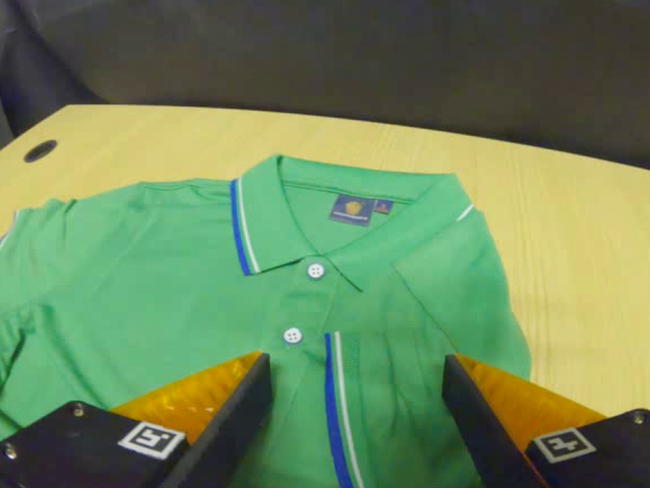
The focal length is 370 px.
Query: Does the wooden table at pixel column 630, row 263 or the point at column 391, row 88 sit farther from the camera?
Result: The point at column 391, row 88.
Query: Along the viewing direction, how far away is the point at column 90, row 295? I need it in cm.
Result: Approximately 20.1 centimeters.
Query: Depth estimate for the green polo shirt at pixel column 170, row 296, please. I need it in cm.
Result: Approximately 19.2 centimeters.
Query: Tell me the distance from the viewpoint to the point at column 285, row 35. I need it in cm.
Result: Approximately 30.2 centimeters.
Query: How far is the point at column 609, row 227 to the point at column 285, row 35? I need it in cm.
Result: Approximately 35.8 centimeters.
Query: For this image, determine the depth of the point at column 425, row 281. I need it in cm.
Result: Approximately 18.8 centimeters.
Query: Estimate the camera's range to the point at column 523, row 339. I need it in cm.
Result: Approximately 15.9 centimeters.
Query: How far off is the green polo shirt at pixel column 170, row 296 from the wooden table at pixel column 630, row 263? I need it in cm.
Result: Approximately 30.4 centimeters.
